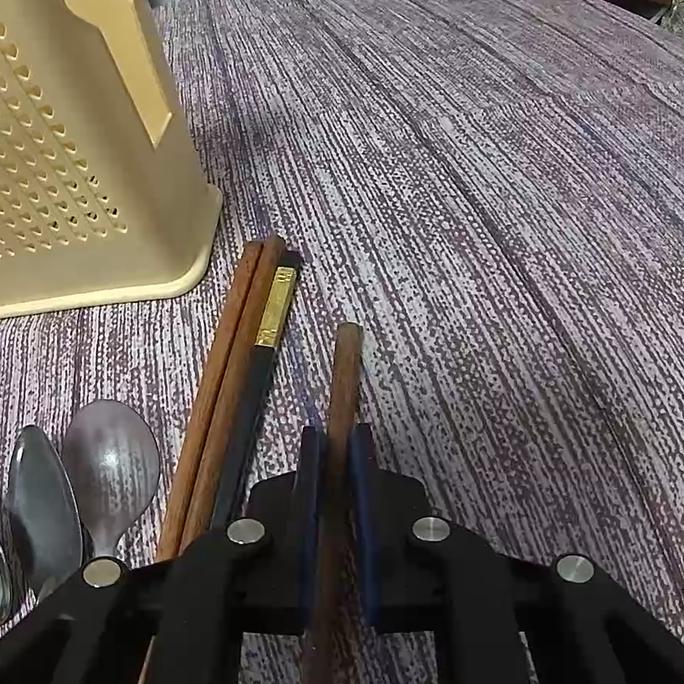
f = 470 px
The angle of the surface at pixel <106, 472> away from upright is 64 degrees.
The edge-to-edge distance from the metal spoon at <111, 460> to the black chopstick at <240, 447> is 20 millimeters.
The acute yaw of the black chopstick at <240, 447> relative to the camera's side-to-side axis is 80 degrees.
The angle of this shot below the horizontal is 58 degrees.
